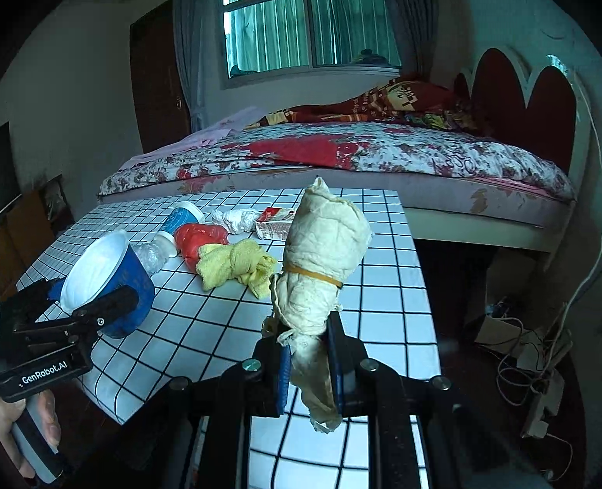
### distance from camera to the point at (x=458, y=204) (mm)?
~527 mm

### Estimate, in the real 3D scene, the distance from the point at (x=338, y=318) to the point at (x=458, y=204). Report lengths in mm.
~599 mm

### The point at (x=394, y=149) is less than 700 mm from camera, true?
Yes

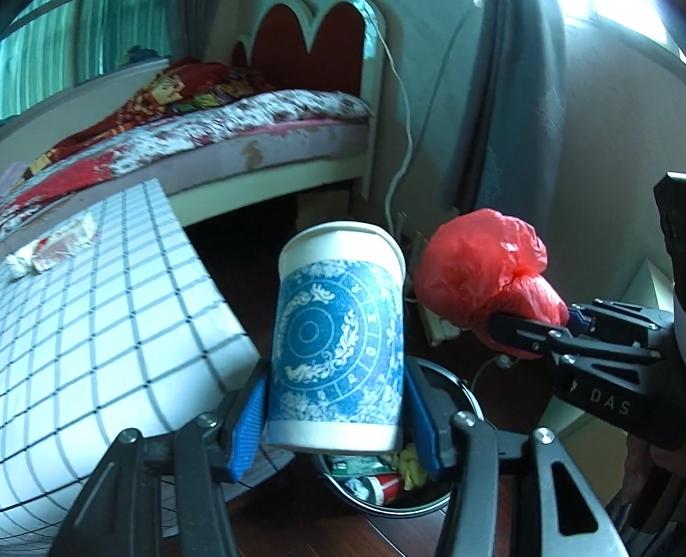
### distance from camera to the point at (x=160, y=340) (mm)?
~167 mm

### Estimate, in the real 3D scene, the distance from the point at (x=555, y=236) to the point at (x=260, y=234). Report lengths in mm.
~1036 mm

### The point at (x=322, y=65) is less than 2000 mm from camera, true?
Yes

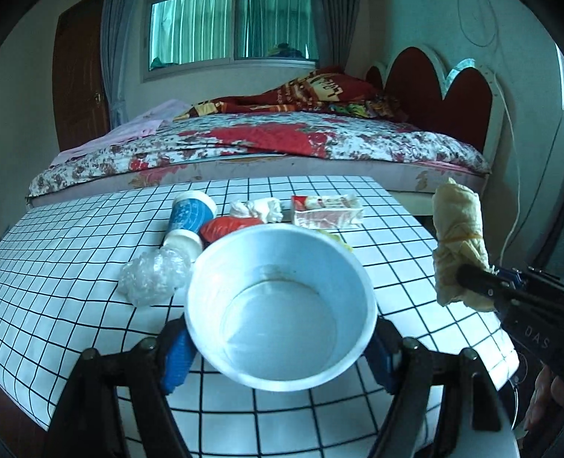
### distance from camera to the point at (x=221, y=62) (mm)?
~1501 mm

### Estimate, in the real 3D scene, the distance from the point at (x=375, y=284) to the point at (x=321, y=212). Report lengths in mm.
~129 mm

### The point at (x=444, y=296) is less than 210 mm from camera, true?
Yes

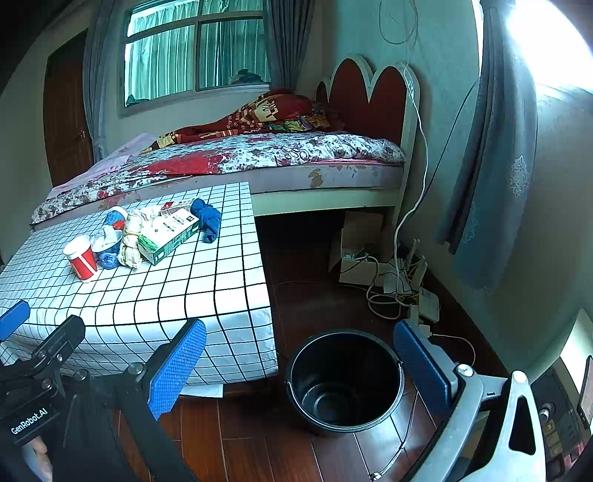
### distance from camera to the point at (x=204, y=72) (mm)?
~1521 mm

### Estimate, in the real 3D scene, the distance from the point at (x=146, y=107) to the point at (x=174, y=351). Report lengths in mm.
~2465 mm

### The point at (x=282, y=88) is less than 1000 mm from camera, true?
No

